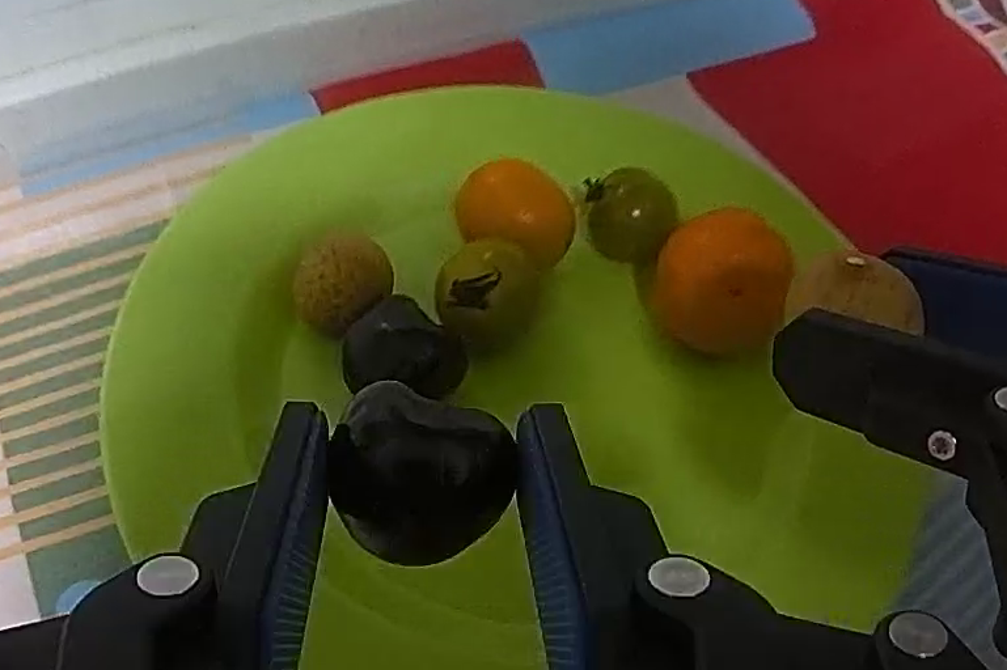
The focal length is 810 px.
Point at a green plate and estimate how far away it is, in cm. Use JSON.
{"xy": [419, 665], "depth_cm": 15.0}
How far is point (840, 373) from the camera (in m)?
0.12
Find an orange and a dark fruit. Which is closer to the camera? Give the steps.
Orange: at (726, 270), depth ≈ 19.9 cm
Dark fruit: at (419, 476), depth ≈ 10.8 cm
Compare the depths: 10.8 < 19.9
Answer: dark fruit
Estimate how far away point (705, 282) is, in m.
0.20
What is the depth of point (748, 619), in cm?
6.9
